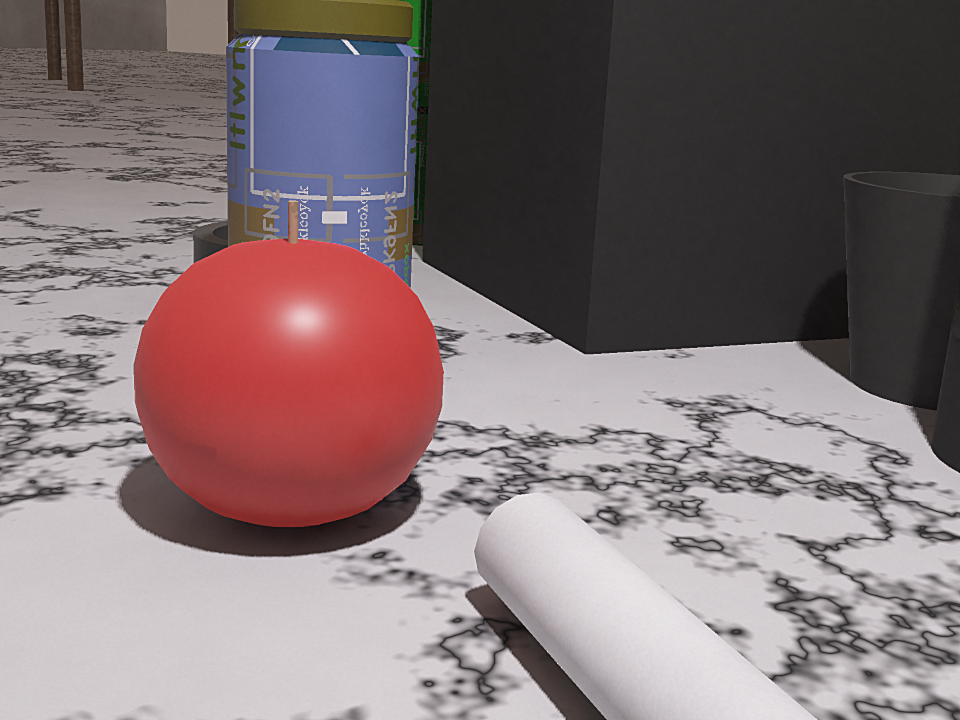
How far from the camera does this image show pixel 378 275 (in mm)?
273

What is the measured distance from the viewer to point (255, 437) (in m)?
0.251

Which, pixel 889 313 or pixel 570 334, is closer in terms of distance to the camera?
pixel 889 313

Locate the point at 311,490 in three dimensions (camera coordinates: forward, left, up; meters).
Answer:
(0.259, 0.039, -0.030)

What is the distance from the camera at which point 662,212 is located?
45.9cm

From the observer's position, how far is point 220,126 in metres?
1.453

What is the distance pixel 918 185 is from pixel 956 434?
148mm

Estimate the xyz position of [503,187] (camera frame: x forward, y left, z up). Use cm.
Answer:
(53.0, -1.1, 8.1)

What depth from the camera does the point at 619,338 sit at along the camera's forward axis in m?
0.467

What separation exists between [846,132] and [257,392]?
1.083 ft

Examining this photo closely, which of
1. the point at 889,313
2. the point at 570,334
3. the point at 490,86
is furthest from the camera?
the point at 490,86

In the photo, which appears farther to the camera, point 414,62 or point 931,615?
point 414,62

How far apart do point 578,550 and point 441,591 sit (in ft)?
0.154

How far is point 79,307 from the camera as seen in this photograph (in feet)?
1.624

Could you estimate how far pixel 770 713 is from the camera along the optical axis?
0.561ft

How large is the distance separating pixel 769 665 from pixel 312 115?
0.260 metres

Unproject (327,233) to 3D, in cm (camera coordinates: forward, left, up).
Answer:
(41.9, 5.7, 4.7)

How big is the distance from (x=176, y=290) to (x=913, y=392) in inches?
10.90

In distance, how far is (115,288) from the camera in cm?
53.4

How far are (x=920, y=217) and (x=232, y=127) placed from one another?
0.829 feet

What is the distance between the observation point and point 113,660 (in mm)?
222

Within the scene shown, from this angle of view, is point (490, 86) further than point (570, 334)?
Yes

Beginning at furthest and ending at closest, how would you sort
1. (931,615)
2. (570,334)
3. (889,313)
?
(570,334), (889,313), (931,615)
